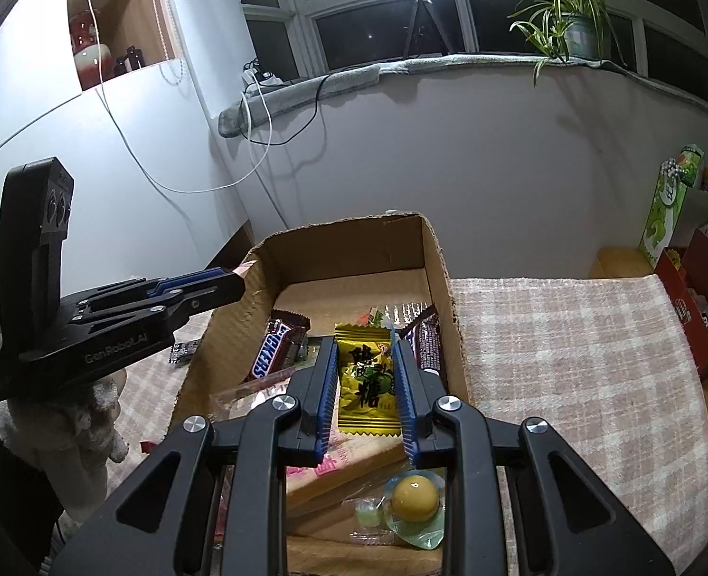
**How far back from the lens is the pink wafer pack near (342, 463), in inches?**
5.2 in

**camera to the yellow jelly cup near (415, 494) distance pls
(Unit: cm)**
12.2 cm

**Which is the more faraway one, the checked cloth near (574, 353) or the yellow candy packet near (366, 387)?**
the checked cloth

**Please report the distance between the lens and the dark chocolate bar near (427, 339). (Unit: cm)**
18.4 cm

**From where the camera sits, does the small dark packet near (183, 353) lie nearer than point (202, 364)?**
no

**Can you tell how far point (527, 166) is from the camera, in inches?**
18.8 in

